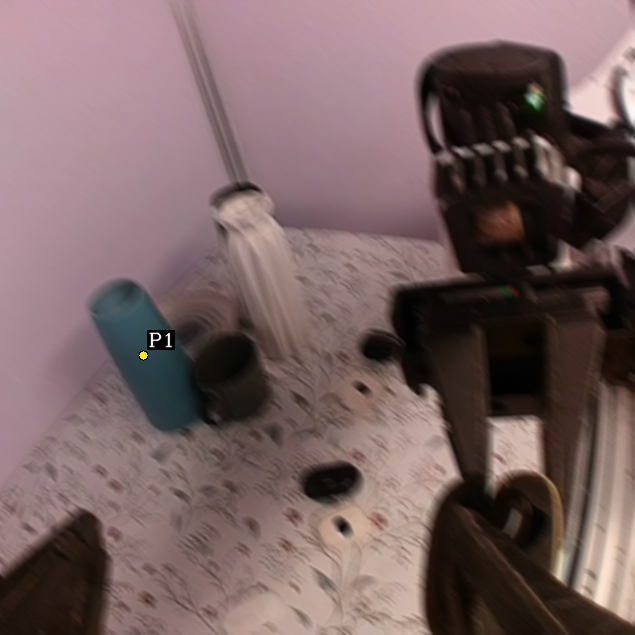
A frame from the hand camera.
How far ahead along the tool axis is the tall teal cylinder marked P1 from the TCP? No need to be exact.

~0.38 m

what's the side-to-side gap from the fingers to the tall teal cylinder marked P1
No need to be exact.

left: 0.15 m

